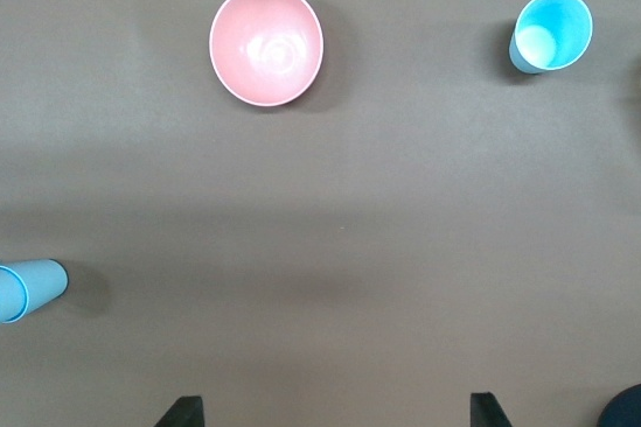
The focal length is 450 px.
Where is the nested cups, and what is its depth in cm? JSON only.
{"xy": [22, 289], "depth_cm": 54.7}
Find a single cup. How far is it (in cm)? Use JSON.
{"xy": [551, 32], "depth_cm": 52.2}
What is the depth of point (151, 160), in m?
0.60
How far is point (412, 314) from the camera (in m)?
0.60
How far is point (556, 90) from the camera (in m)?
0.54
